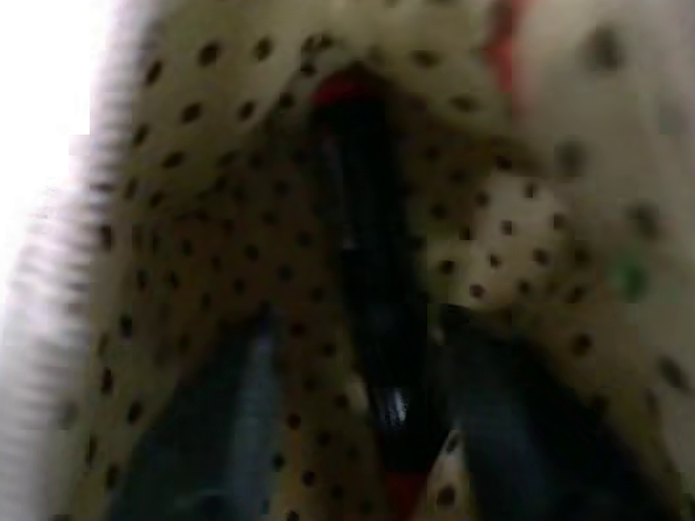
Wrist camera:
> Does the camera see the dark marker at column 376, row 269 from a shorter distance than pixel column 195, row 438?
No.
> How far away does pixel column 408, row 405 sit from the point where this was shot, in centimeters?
I'd estimate 12.4 centimeters.
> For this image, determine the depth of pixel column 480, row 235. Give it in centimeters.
Roughly 12.5 centimeters.
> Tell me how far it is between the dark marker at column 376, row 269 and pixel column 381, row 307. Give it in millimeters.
About 9 millimeters.
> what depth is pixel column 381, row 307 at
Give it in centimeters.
Roughly 12.6 centimeters from the viewpoint.
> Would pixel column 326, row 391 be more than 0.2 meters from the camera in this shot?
No.
